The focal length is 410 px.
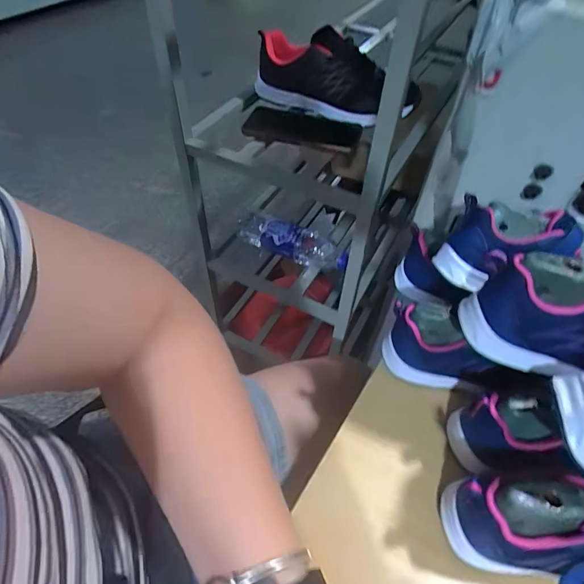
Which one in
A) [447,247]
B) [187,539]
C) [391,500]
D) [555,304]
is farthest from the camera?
[447,247]

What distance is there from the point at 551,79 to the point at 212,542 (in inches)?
18.52

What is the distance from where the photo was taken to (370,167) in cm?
44.9

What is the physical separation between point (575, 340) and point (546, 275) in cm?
5.6

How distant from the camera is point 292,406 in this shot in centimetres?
47.5

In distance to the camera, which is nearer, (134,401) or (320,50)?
(134,401)

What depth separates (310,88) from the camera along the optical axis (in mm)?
617

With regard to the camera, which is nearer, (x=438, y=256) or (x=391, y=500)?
(x=391, y=500)

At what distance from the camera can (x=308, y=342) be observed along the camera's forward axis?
93.6cm

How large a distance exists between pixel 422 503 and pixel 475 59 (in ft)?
1.337

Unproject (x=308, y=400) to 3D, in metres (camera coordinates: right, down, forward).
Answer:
(0.019, 0.130, 0.487)

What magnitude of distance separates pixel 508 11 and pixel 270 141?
30.7 centimetres

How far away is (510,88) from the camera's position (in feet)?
1.256

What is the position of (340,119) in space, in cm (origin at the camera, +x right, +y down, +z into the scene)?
(7.2, -25.6, 60.4)

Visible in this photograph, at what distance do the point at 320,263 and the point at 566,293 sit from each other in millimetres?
466

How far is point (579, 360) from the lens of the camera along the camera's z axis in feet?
1.013

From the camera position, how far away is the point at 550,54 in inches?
14.10

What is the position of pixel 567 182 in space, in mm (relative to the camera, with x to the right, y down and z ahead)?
(281, -112, 414)

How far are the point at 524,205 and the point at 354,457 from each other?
31.8 centimetres

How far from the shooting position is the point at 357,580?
32.2 cm

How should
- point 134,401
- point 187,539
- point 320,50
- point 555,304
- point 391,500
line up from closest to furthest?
point 134,401
point 187,539
point 555,304
point 391,500
point 320,50

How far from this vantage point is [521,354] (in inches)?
12.68

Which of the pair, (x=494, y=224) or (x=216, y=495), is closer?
(x=216, y=495)
